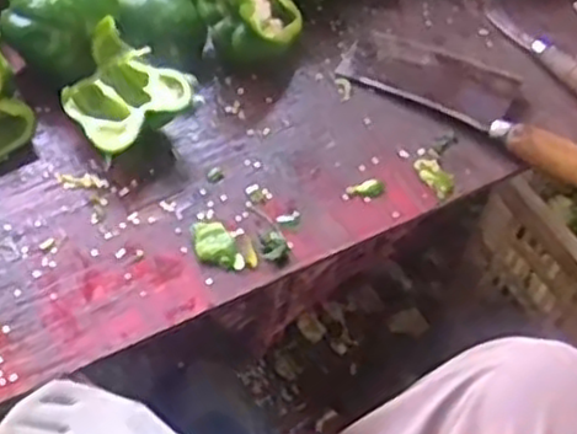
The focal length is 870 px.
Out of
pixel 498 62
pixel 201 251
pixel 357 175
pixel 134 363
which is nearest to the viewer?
pixel 201 251

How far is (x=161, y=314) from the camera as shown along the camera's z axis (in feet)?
2.024

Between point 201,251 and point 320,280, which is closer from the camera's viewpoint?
point 201,251

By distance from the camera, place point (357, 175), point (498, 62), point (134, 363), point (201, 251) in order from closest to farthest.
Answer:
point (201, 251), point (357, 175), point (498, 62), point (134, 363)

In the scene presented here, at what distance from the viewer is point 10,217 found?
0.653 meters

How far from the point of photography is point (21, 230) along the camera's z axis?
0.645m

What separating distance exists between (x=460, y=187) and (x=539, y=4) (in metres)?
0.288

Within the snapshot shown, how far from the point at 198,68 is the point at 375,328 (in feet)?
1.331

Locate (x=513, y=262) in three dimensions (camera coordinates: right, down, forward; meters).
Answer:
(0.223, 0.045, 0.883)

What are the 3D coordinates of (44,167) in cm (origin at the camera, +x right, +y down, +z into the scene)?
(-19.6, -4.0, 68.9)

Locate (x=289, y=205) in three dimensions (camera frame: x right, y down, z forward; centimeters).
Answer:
(0.1, -0.9, 69.9)

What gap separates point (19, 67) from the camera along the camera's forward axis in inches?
29.14

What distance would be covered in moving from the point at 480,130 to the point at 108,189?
0.324 metres

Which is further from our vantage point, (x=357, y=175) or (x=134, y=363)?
(x=134, y=363)

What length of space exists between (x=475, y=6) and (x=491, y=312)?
327mm

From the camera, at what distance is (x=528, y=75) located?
0.807 m

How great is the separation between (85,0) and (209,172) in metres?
0.180

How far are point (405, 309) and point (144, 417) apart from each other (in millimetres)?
686

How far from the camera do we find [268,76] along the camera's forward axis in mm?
791

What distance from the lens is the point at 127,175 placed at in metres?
0.701

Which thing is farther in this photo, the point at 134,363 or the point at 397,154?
the point at 134,363

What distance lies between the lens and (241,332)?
94.3 cm

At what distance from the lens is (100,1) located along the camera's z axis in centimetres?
72.4
